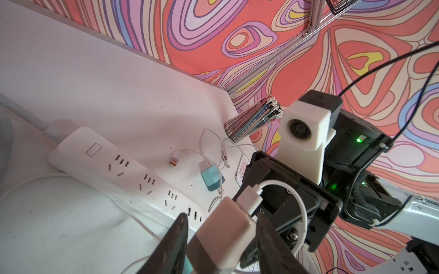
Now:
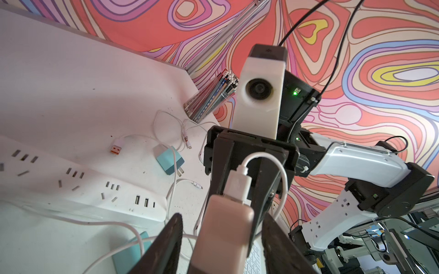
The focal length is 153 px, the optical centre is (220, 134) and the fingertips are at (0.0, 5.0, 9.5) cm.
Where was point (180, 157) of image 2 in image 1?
[222, 176]
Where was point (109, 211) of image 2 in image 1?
[169, 218]
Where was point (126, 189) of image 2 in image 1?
[181, 199]
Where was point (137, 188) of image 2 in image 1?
[189, 200]
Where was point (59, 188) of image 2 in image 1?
[139, 191]
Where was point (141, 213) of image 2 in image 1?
[191, 225]
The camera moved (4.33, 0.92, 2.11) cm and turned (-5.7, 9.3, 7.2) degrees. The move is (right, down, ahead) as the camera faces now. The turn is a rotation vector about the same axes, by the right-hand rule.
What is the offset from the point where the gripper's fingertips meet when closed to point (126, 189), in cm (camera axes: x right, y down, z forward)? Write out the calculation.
Match in image 1: (181, 199)
Lens distortion: small
Corrected for the turn = (181, 199) rotated by (5.7, -9.3, -7.2) degrees = (163, 190)
Shift in x = 163 − 126 = 37 px
Pixels from centre = 163 − 220 = -57 px
Depth = (focal length × move right − pixels from centre × move ahead) ÷ shift = (153 × 4.33 − (-57) × 2.11) ÷ 37 = (662.49 − (-120.27)) ÷ 37 = 782.76 ÷ 37 = 21.2 cm
Right of the camera ≈ -13.1 cm
Down from the camera ≈ 7.0 cm
Offset = (right, down, depth) − fingertips = (-13.1, 7.0, 21.2) − (0.0, 5.0, 9.5) = (-13.1, 2.0, 11.7) cm
If I closed now, would that point be between the fingertips? no
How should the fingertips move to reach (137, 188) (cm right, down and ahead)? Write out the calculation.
Match in image 1: (189, 200)
Lens distortion: small
Corrected for the turn = (189, 200) rotated by (5.7, -9.3, -7.2) degrees = (172, 190)
Shift in x = 172 − 137 = 35 px
Pixels from centre = 172 − 220 = -48 px
Depth = (focal length × move right − pixels from centre × move ahead) ÷ shift = (153 × 4.33 − (-48) × 2.11) ÷ 35 = (662.49 − (-101.28)) ÷ 35 = 763.77 ÷ 35 = 21.8 cm
Right of the camera ≈ -11.8 cm
Down from the camera ≈ 7.2 cm
Offset = (right, down, depth) − fingertips = (-11.8, 7.2, 21.8) − (0.0, 5.0, 9.5) = (-11.8, 2.2, 12.3) cm
If I closed now, would that point be between the fingertips? no
